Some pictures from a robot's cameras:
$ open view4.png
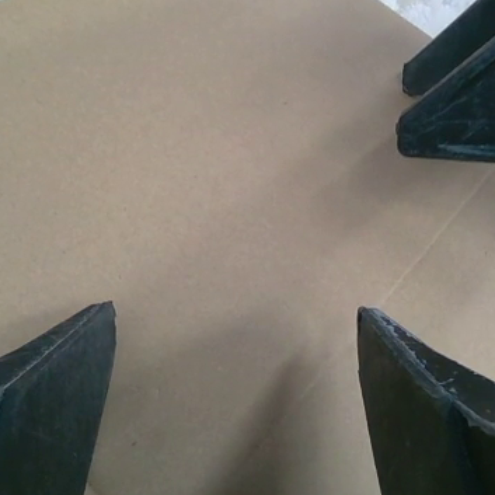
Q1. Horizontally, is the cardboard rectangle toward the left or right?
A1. left

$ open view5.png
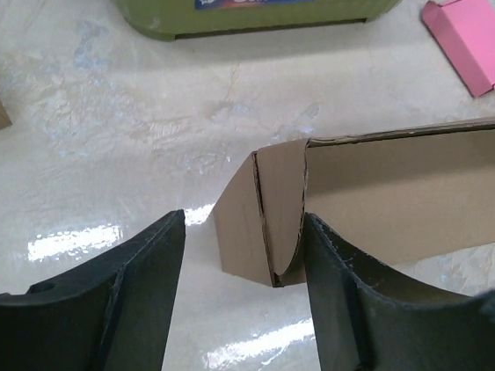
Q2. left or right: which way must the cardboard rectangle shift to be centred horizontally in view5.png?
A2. left

